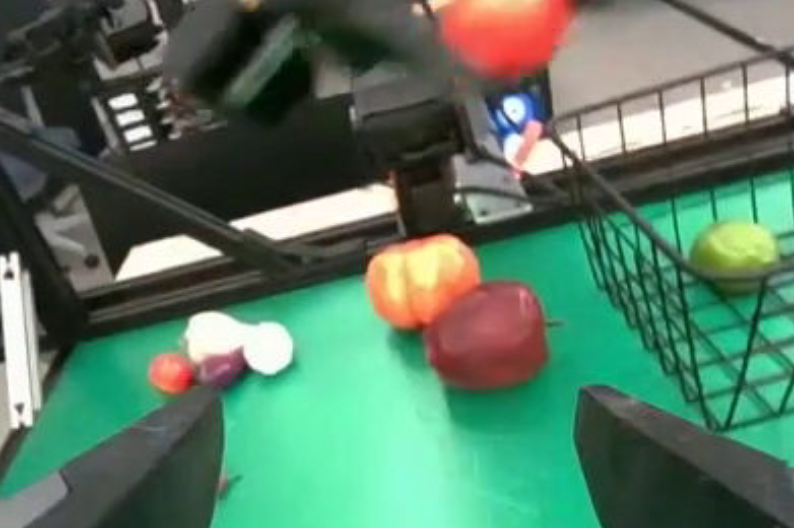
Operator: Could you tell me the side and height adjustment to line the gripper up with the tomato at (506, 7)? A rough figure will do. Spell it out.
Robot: Three centimetres right; seven centimetres up.
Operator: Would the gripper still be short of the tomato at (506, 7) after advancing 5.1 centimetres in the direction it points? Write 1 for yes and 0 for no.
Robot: 1
